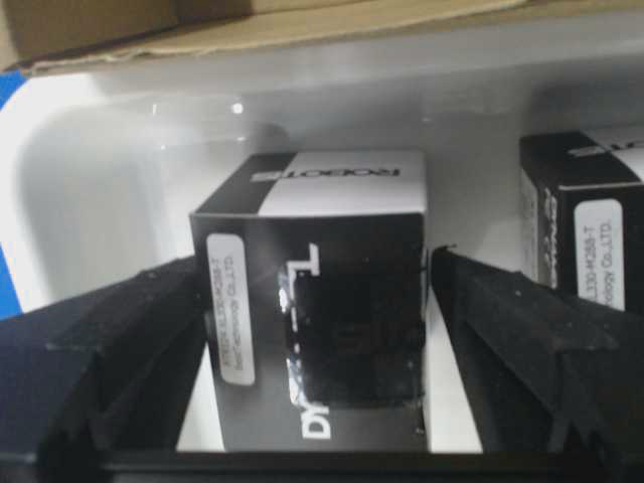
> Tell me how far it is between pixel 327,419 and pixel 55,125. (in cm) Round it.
9 cm.
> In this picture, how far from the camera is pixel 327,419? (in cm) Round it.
14 cm.
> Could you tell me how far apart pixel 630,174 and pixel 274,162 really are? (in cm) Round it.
8 cm.
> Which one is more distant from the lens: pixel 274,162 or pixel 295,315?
Pixel 274,162.
